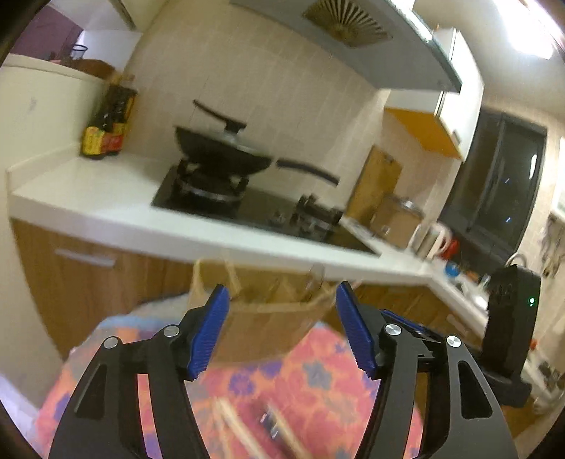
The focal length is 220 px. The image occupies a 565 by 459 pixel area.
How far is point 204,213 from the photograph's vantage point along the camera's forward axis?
46.1 centimetres

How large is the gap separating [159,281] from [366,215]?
3.857 ft

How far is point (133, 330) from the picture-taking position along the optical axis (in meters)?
0.24

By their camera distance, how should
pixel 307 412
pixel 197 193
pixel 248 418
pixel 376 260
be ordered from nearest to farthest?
pixel 248 418, pixel 307 412, pixel 197 193, pixel 376 260

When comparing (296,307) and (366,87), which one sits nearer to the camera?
(296,307)

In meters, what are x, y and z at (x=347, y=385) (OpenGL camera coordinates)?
(0.120, -0.286, -0.314)

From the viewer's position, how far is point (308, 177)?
3.500ft

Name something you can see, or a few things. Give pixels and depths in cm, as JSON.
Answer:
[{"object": "chopsticks", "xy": [230, 418], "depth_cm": 19.8}]

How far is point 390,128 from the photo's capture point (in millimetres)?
1096

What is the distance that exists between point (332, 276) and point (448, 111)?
1017 mm

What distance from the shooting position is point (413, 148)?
123.3cm

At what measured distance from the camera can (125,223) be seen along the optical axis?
29.5cm

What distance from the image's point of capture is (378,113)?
1025 millimetres

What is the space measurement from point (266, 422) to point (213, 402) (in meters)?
0.08

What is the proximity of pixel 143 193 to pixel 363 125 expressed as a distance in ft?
3.54

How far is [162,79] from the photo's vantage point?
61.5cm

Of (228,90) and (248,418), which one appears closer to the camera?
(248,418)

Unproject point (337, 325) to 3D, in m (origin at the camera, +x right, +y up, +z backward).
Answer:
(0.195, -0.340, -0.713)
